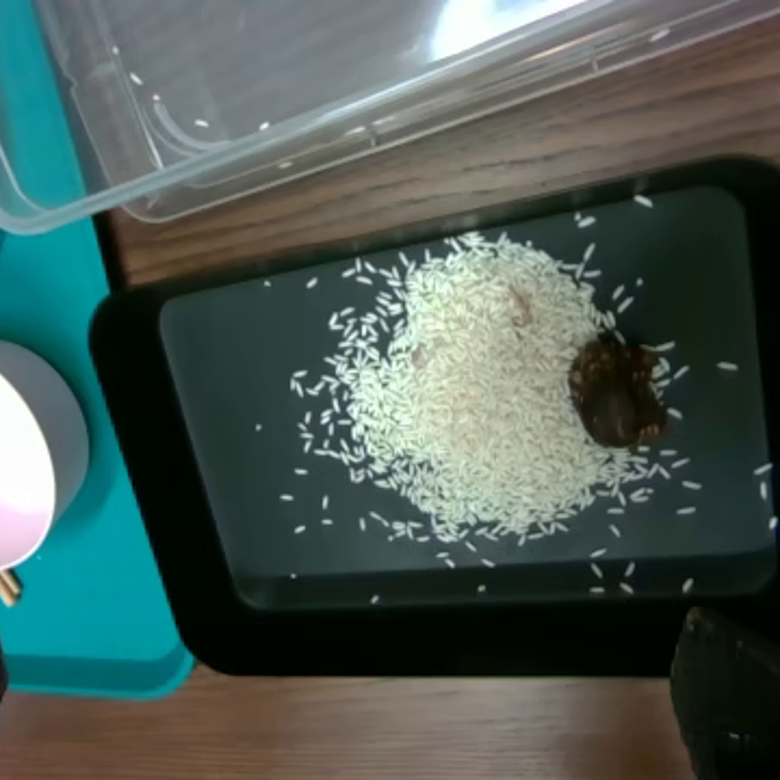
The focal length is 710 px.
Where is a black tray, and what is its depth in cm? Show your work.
Location: (202, 339)
Edges: (446, 220), (490, 673)
Size in pixels = √((490 - 446)² + (673 - 220)²) = 455 px
Real size ≈ 19.0 cm
Distance = focal length · real size / size in pixels = 710 · 19.0 / 455 = 29.6 cm
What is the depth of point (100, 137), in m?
0.310
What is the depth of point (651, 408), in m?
0.266
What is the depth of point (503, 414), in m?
0.294
